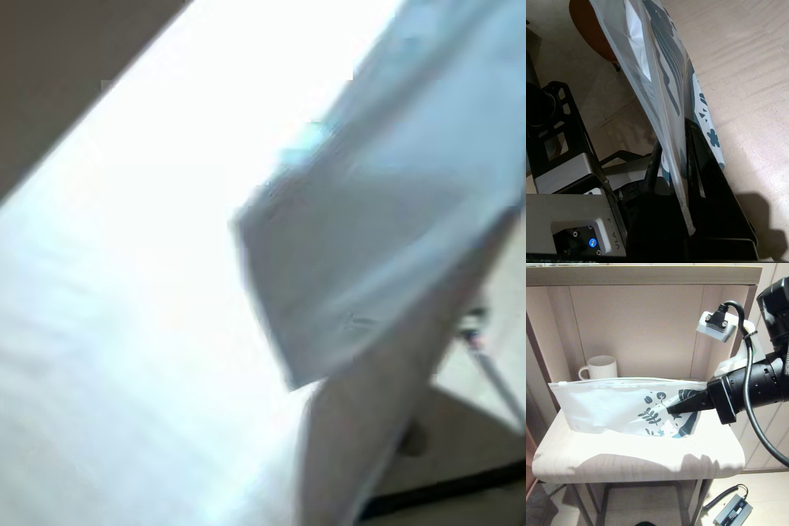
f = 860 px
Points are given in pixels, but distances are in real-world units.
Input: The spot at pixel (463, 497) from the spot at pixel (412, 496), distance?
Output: approx 6.2 cm
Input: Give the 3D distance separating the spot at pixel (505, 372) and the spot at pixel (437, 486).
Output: Around 19.3 cm, point to point.
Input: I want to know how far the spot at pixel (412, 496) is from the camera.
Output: Maybe 109.8 cm.
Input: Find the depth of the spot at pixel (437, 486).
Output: The depth is 110.5 cm.
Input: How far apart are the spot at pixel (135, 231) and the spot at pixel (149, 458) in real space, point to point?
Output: It comes to 11.0 cm.
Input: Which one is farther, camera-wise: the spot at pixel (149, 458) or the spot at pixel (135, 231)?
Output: My answer is the spot at pixel (135, 231).
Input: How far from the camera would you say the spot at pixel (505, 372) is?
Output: It's about 119.3 cm away.
